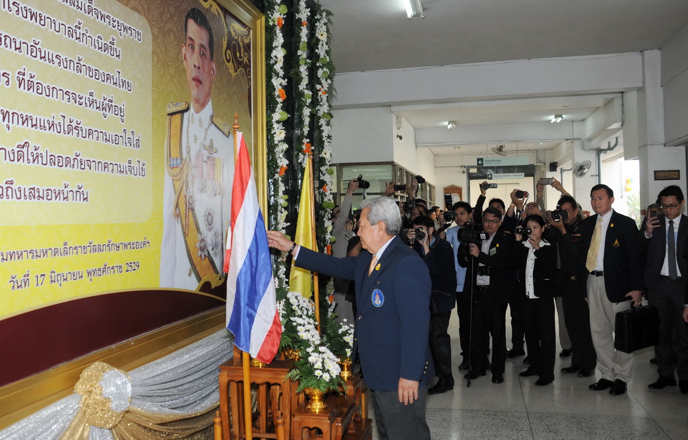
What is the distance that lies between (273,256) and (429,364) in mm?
1447

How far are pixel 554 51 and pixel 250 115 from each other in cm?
555

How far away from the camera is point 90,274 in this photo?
205 cm

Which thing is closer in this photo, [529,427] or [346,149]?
[529,427]

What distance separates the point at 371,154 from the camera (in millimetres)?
9906

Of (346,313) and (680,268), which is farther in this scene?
(346,313)

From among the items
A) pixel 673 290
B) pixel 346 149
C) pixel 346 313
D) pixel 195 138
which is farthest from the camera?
pixel 346 149

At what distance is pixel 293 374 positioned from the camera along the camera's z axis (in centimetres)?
272

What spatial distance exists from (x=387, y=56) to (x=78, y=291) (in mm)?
6385

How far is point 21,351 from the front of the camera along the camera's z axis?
1752mm

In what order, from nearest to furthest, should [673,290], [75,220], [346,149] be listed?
1. [75,220]
2. [673,290]
3. [346,149]

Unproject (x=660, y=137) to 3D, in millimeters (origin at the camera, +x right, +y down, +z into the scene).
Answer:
(4457, -1158, 7629)

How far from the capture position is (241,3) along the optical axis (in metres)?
3.31

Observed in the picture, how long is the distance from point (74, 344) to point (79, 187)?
572 millimetres

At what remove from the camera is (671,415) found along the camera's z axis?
159 inches

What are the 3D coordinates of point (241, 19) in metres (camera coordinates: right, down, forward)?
(-0.63, -1.24, 3.35)

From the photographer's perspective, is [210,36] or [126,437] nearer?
[126,437]

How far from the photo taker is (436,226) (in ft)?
45.7

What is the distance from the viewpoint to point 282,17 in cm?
374

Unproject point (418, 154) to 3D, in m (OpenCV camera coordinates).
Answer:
(1.92, -1.68, 14.01)

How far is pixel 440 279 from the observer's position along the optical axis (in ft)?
15.3

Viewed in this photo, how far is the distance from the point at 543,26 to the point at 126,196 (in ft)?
19.0

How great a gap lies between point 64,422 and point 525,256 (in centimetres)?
418
